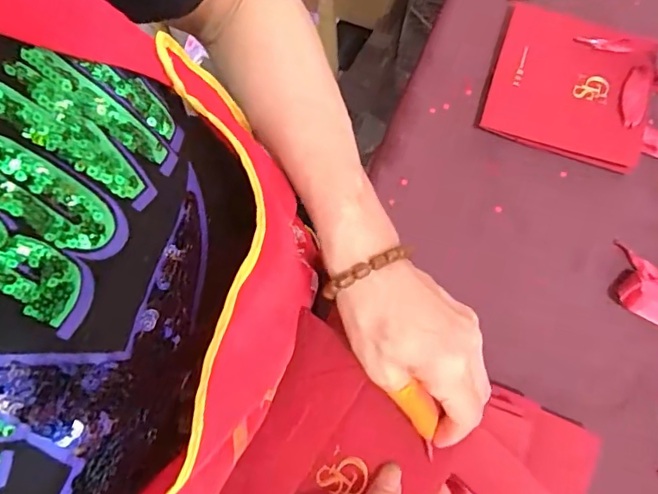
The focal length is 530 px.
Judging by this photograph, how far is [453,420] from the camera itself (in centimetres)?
28.2

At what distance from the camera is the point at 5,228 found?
16.0 cm

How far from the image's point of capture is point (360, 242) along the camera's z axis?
11.59 inches

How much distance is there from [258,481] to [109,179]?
0.248 metres

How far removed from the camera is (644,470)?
400mm

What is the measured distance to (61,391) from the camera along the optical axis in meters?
0.164

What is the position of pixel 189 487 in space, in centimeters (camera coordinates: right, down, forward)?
(-6.6, 11.5, 26.4)

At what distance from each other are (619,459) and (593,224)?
0.191 m

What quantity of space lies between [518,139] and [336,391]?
10.93 inches

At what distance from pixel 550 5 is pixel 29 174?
0.520 metres

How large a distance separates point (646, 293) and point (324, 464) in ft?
0.983

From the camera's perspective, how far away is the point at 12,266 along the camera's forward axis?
0.531 feet

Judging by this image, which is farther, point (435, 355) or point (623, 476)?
point (623, 476)

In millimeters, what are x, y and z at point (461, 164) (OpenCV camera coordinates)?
(123, -77, 482)

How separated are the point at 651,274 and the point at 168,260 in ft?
1.346

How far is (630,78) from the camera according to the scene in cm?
46.2

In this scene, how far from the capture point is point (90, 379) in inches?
6.61

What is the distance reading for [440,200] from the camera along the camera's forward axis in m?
0.488

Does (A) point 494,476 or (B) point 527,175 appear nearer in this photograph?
(A) point 494,476

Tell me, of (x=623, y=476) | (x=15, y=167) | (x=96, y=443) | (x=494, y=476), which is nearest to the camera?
(x=15, y=167)

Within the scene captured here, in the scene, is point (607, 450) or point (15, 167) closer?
point (15, 167)

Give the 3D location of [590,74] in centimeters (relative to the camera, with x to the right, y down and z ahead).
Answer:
(24.4, -16.1, 47.0)

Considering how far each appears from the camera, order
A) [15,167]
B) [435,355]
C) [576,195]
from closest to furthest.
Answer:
[15,167]
[435,355]
[576,195]
